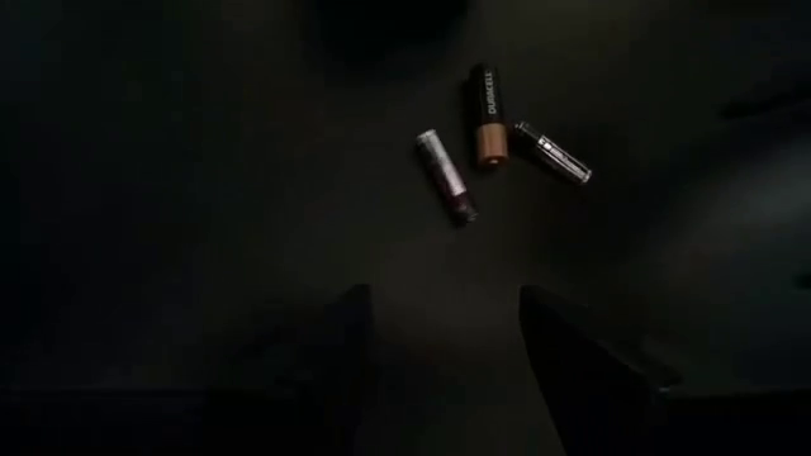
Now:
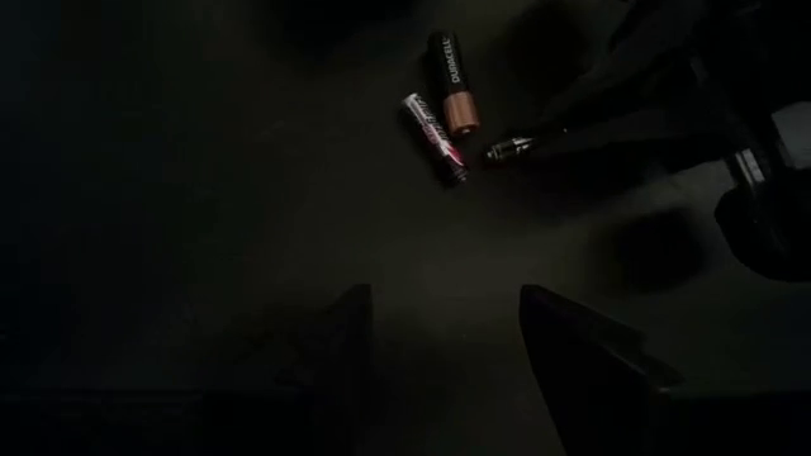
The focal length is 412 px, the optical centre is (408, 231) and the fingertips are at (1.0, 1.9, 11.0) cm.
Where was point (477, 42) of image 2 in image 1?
[516, 78]
